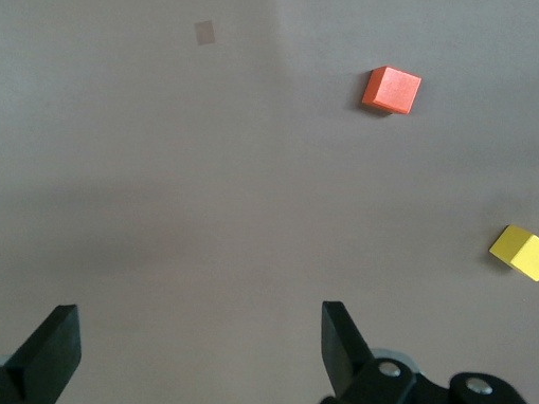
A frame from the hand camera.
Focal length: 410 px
How much jaw opening does the orange cube at [391, 88] require?
approximately 60 millimeters
what depth is the yellow cube at [520, 249] at
approximately 551 millimeters
